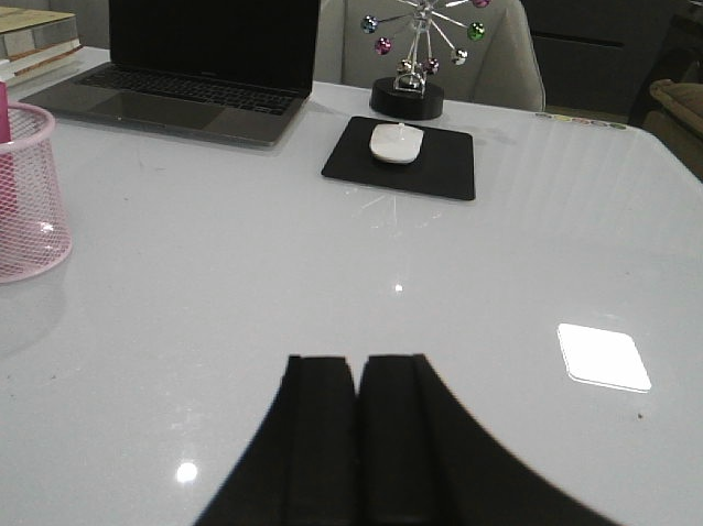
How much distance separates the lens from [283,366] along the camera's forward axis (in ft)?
1.11

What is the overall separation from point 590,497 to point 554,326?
0.464 feet

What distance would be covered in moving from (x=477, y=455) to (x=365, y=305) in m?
0.32

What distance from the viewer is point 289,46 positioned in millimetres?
761

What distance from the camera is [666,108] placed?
1501 mm

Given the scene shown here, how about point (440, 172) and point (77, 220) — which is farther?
point (440, 172)

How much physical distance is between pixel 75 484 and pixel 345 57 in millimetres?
897

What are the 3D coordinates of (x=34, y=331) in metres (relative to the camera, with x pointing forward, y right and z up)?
(0.341, -0.197, -0.043)

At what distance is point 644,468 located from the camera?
30.8 cm

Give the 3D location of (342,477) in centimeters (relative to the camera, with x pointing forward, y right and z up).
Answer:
(8.0, -0.1, -3.1)

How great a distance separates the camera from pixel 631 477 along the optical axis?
30.2cm

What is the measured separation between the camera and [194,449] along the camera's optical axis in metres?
0.28

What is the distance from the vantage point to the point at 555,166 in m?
0.68

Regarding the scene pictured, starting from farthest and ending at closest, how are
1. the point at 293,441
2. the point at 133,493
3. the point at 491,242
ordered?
1. the point at 491,242
2. the point at 133,493
3. the point at 293,441

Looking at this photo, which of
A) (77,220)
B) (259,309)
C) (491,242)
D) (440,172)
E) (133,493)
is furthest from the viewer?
(440,172)

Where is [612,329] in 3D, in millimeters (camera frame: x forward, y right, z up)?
(410, 194, -49)

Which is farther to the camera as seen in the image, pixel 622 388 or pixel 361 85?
pixel 361 85

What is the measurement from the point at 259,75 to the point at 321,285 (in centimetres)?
48.1

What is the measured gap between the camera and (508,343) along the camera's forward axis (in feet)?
1.25

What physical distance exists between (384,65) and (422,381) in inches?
38.43

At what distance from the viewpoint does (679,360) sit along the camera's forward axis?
389 mm

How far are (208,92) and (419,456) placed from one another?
2.371ft

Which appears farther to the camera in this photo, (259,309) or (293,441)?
(259,309)
